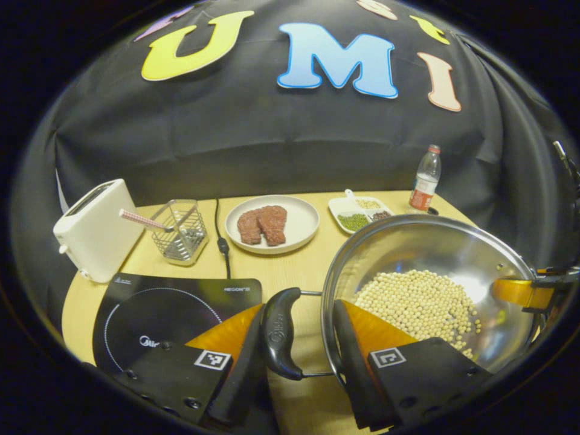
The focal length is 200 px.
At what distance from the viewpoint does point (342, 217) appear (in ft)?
1.50

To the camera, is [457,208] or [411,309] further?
[457,208]

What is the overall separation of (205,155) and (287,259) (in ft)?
1.31

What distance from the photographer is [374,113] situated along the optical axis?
0.46 meters

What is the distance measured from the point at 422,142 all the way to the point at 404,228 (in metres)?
0.54

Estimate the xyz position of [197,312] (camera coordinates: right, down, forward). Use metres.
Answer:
(-0.122, 0.138, 0.201)

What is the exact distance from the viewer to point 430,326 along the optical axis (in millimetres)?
137

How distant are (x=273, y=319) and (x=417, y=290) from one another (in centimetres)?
19.4

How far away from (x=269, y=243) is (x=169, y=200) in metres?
0.42

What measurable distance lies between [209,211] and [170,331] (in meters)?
0.42

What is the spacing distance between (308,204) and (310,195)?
11.6cm

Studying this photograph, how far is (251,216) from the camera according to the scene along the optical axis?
473mm

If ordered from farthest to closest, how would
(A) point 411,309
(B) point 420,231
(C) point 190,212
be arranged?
(C) point 190,212
(B) point 420,231
(A) point 411,309

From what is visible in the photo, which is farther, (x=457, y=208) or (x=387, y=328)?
(x=457, y=208)

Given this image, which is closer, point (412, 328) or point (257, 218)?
point (412, 328)

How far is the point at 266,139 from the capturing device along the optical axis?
0.49 meters

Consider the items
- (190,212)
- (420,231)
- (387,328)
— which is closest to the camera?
(387,328)

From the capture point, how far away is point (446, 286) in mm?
181

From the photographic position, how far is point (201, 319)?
0.629 feet

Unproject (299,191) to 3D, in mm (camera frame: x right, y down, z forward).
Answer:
(31, -94, 604)

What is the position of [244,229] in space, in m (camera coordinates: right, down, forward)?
(-0.104, 0.030, 0.431)

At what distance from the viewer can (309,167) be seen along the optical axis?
55.6cm

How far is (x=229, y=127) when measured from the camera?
45.4 centimetres
